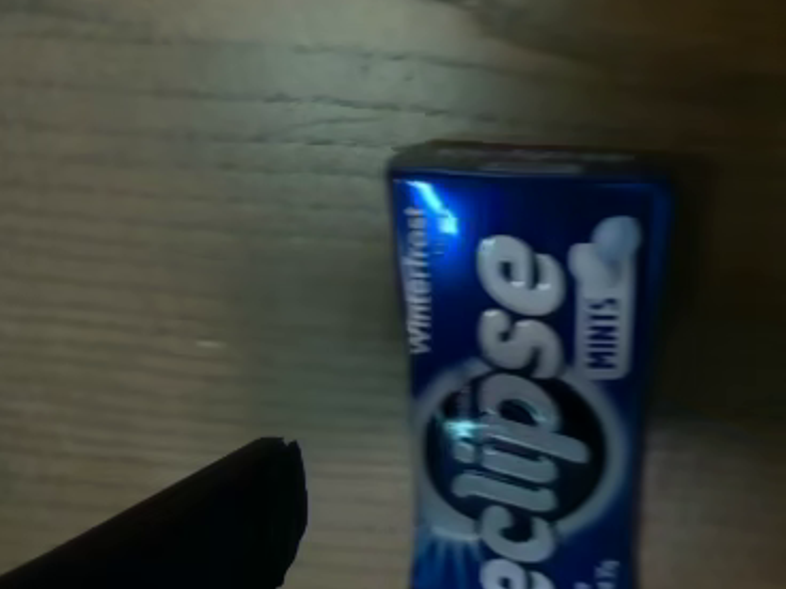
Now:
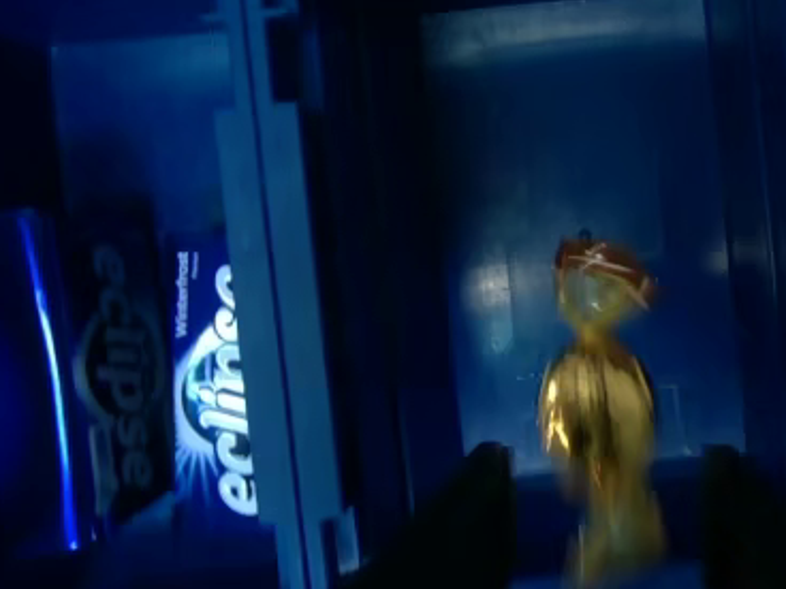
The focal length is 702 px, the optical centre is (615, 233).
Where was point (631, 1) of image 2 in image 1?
out of view
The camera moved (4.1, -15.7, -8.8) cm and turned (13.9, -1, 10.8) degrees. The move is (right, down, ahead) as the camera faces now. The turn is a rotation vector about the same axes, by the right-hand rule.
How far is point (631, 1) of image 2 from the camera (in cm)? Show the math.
In image 1: out of view, so can't triangulate
Estimated depth ≈ 19.6 cm
